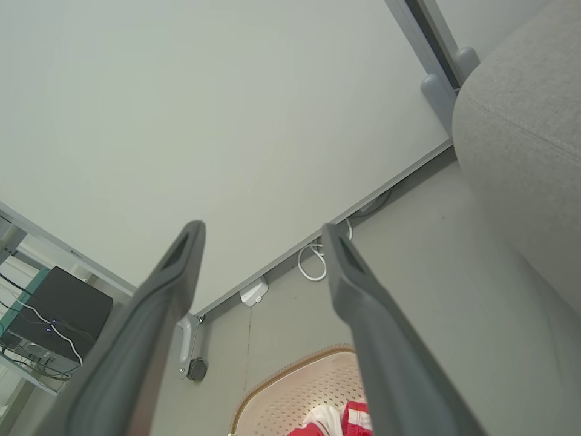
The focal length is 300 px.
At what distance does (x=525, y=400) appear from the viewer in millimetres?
412

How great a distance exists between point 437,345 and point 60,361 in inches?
75.44

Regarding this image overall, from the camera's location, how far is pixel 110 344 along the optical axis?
0.060 metres

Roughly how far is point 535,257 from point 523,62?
21.0 centimetres

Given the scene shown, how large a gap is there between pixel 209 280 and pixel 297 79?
620 mm

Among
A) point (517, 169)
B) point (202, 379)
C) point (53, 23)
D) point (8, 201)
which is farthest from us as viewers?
point (202, 379)

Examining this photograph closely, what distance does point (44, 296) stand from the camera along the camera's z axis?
158.8 centimetres

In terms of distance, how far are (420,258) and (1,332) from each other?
72.14 inches

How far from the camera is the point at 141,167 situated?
671mm

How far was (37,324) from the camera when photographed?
1.451m

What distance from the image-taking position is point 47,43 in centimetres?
51.0

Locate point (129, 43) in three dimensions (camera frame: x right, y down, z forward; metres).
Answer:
(-0.307, -0.336, 0.531)

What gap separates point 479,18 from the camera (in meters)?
0.579

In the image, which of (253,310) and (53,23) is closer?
(53,23)

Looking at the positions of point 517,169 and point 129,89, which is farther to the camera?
point 129,89

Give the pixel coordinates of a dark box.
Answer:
(62, 309)

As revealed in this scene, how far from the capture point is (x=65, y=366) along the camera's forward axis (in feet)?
5.057

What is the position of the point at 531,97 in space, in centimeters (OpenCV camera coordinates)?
(21.8, -10.9, 27.6)
